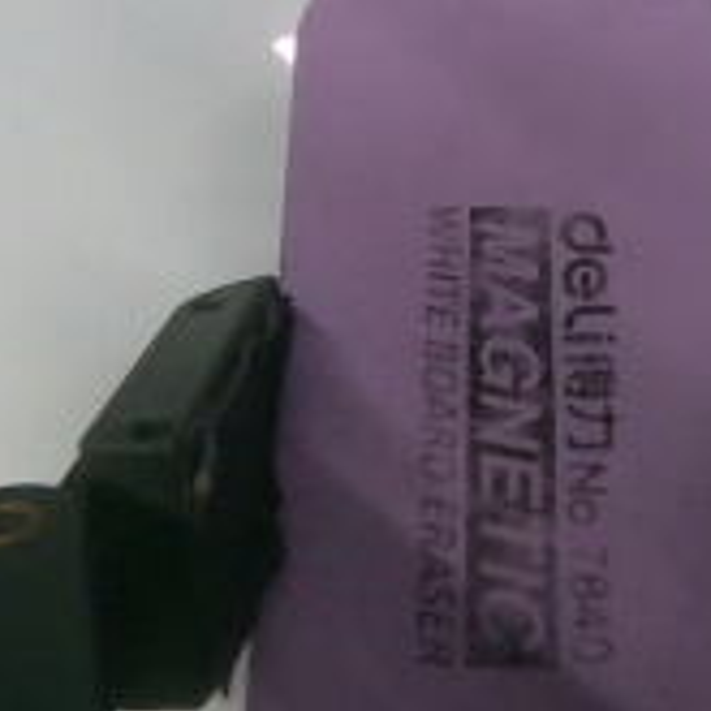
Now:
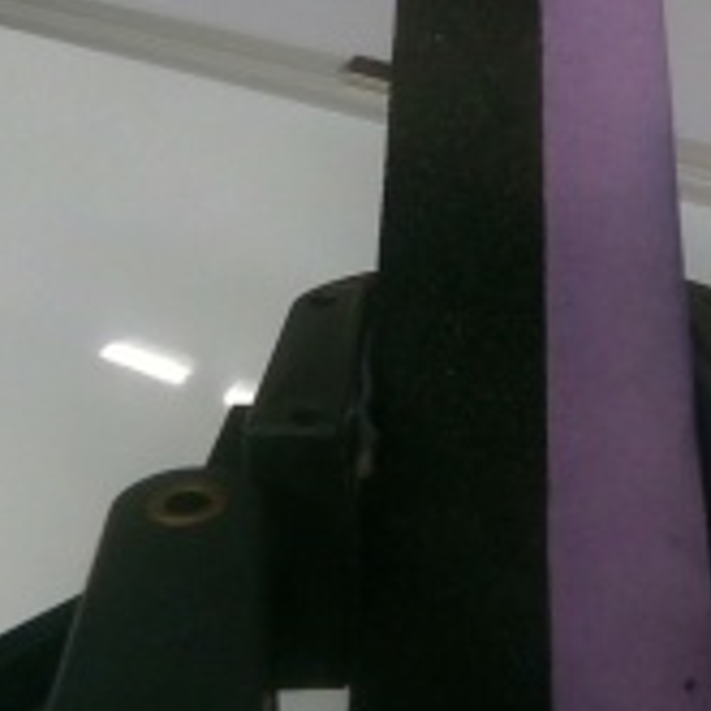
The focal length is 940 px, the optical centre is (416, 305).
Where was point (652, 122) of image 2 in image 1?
moved
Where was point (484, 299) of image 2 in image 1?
moved
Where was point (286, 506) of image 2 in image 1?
on the gripper
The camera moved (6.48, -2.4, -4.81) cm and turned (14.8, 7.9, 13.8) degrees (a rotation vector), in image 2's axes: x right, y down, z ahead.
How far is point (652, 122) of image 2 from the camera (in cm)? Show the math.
Same point in image 1: it moved, so can't triangulate
Estimated depth ≈ 10.7 cm
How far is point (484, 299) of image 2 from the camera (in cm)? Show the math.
Same point in image 1: it moved, so can't triangulate
Estimated depth ≈ 9.3 cm
